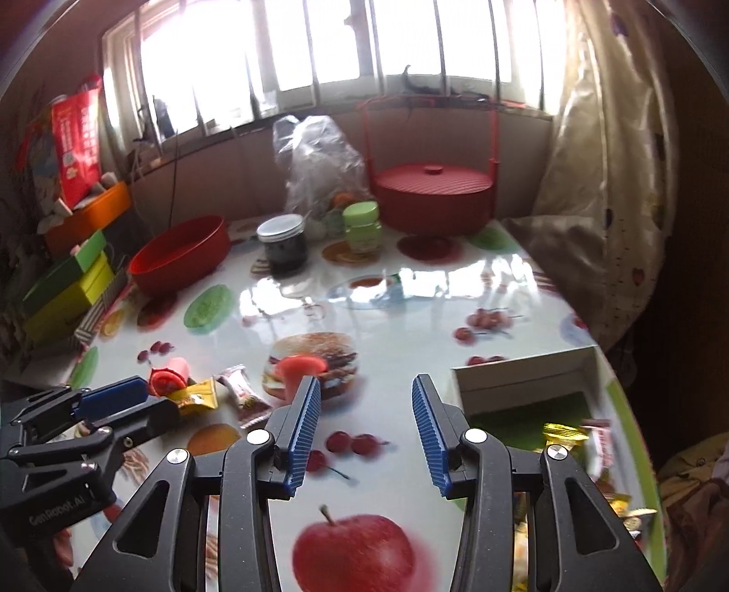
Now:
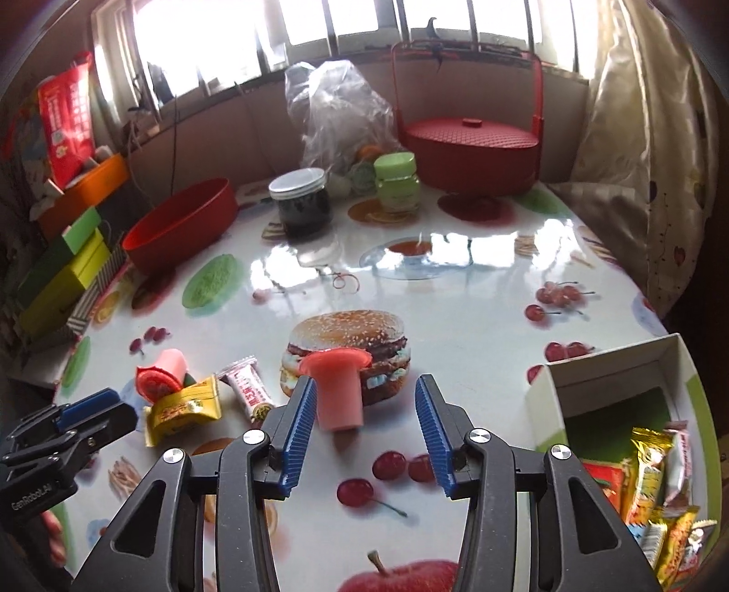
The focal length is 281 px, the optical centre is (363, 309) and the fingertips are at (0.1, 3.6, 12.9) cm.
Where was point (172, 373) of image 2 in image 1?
[180, 374]
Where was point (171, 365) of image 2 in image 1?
[179, 369]
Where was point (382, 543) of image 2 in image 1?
[331, 500]
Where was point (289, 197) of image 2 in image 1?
[273, 241]
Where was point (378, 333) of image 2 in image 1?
[336, 349]
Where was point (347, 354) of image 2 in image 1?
[308, 360]
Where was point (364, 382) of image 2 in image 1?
[323, 383]
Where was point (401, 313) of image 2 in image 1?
[356, 335]
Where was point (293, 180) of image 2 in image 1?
[277, 225]
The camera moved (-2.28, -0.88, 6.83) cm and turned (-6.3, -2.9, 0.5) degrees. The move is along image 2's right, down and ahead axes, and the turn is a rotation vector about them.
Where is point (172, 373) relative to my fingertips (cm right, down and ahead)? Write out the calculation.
In image 1: (180, 374)
Lens distortion: too large to triangulate
Estimated depth ≈ 16.9 cm
Right of the camera ≈ -14.1 cm
Down from the camera ≈ 4.7 cm
Offset = (right, down, depth) − fingertips = (-14.1, 4.7, 16.9) − (0.1, 3.6, 12.9) = (-14.2, 1.1, 4.0) cm
Would closing now pinch that exact spot? no
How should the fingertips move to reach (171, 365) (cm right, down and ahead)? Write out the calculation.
In image 1: (179, 369)
Lens distortion: too large to triangulate
Estimated depth ≈ 17.5 cm
Right of the camera ≈ -14.7 cm
Down from the camera ≈ 4.3 cm
Offset = (right, down, depth) − fingertips = (-14.7, 4.3, 17.5) − (0.1, 3.6, 12.9) = (-14.8, 0.7, 4.6) cm
Would closing now pinch that exact spot? no
